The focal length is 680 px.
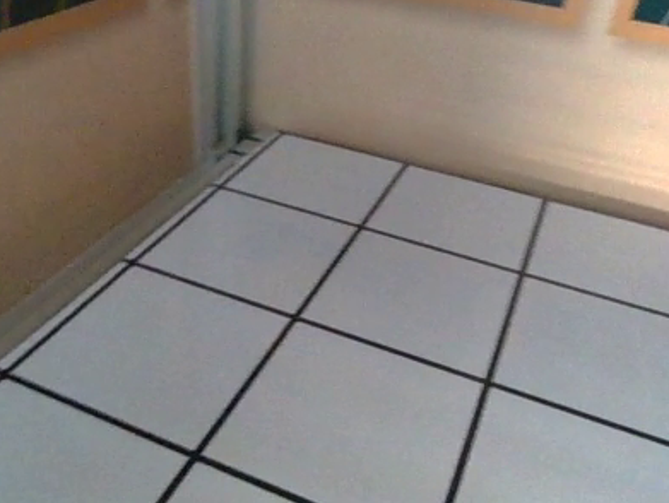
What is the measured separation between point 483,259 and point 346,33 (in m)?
0.209

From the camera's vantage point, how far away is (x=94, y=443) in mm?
268

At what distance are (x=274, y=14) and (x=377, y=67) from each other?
89mm

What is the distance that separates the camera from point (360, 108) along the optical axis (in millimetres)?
533

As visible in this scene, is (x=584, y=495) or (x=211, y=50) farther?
(x=211, y=50)

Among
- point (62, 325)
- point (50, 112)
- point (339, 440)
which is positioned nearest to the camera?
point (339, 440)

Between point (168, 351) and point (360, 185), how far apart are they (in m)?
0.207

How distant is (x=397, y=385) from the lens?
315 mm

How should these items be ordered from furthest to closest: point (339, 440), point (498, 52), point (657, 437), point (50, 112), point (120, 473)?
point (498, 52) → point (50, 112) → point (657, 437) → point (339, 440) → point (120, 473)

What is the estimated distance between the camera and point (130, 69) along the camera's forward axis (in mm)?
445

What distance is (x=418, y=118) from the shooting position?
1.709 ft

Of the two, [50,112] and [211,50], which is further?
[211,50]

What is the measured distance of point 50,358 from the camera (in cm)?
30.7

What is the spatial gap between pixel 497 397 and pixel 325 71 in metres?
0.308

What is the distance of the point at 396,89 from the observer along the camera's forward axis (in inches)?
20.36

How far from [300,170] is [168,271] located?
14.8 centimetres

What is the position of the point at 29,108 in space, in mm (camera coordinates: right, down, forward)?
(-168, -79, 368)

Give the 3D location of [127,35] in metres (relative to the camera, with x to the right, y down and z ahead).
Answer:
(-0.134, -0.139, 0.438)

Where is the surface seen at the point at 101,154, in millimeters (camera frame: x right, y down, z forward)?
(-149, -62, 431)

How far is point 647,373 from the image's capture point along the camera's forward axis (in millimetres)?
340

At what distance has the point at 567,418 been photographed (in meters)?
0.308

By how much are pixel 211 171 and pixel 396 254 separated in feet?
0.493

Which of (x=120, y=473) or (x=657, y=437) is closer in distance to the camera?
(x=120, y=473)
